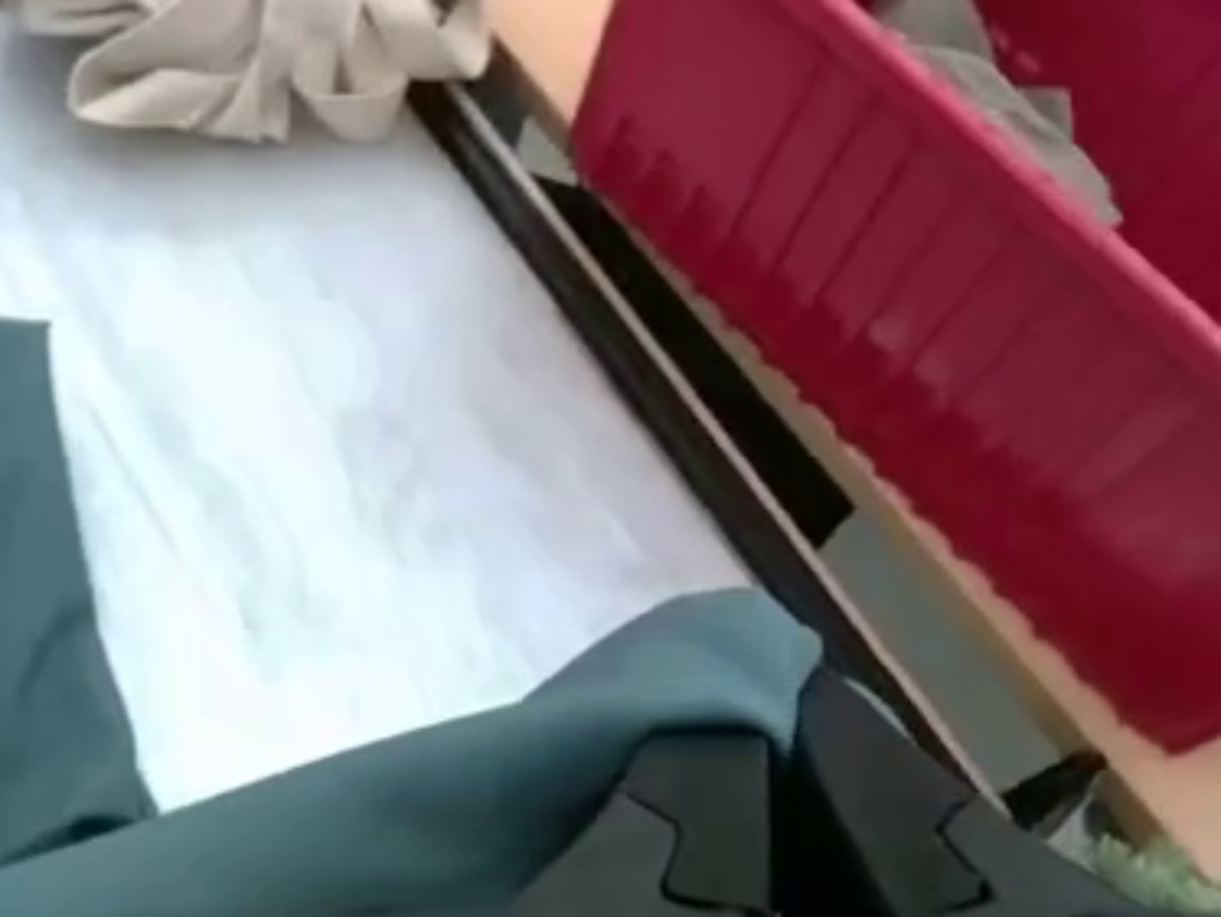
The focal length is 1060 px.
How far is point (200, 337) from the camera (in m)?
0.539
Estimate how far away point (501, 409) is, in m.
0.588
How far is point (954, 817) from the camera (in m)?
0.070
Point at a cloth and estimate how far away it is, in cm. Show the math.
Location: (243, 21)
Opposite edges: (73, 37), (488, 37)
Size in the image = 488 - 73 = 415 px
Real size ≈ 22.8 cm
Depth = focal length × real size / size in the image = 1060 × 22.8 / 415 = 58.2 cm
